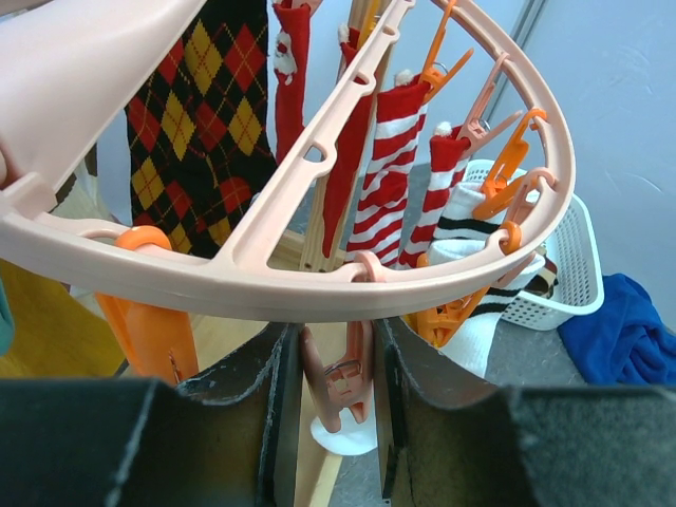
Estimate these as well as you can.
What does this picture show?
It shows a gripper's dark fingers at a pink clip on a round plastic drying rack, with socks and other patterned fabric hanging nearby.
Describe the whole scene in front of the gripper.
A pale pink plastic hanging rack with orange and pink clips fills the upper part of the view, with red-and-white striped, black-and-white striped and argyle patterned fabric items around it. Two dark gripper fingers reach in from the bottom, on either side of a pink clip. Behind the rack are a light wooden frame, a white plastic basket and a blue cloth on a grey floor.
Need depth of the pink clip located at (343, 375) from the camera. [inches] Reply in plain English.
Close to 5 in.
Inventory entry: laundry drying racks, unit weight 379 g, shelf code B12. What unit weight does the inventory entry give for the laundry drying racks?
The entry gives a unit weight of 379 g.
Tell me which of the spot at pixel (660, 56) and the spot at pixel (378, 379) sits nearer to the lens. Reply in plain English.
That would be the spot at pixel (378, 379).
